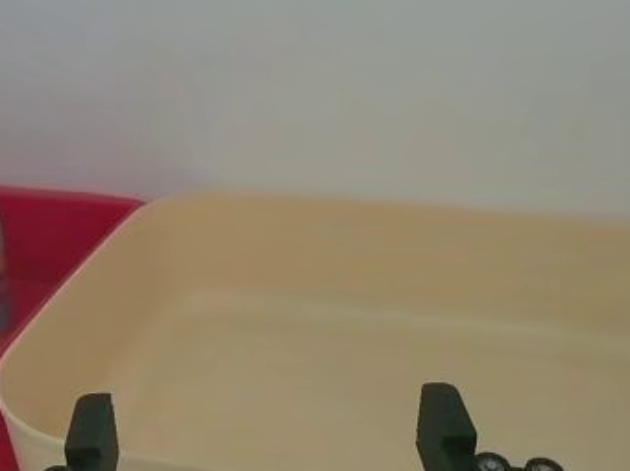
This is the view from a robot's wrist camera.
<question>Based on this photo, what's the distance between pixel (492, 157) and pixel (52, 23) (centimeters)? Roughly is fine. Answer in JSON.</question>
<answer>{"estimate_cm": 27}</answer>
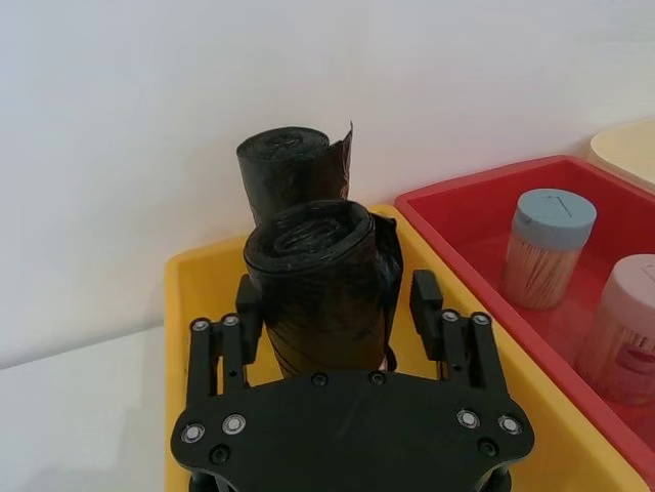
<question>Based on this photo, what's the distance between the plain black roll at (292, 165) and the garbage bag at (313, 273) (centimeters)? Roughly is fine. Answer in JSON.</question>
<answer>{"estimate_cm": 6}</answer>
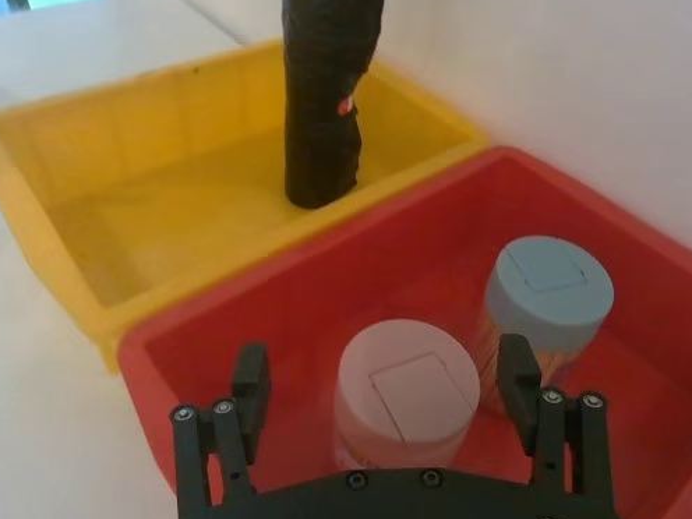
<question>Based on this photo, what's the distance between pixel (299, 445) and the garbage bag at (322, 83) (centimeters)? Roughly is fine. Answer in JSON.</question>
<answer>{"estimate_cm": 18}</answer>
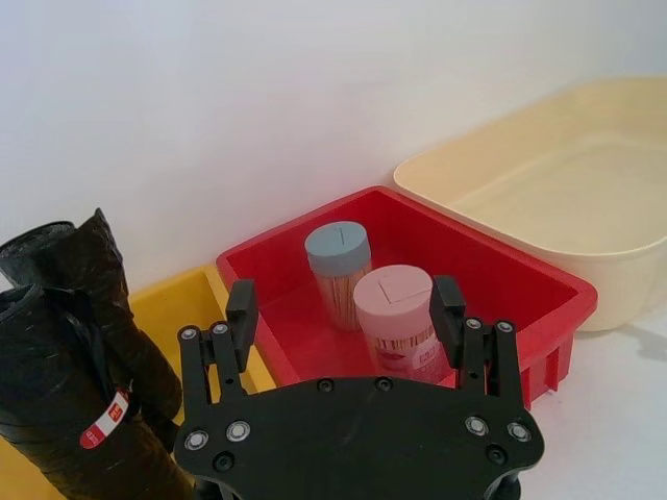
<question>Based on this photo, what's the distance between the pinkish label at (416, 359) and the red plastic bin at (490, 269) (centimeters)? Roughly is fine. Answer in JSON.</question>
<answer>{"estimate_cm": 9}</answer>
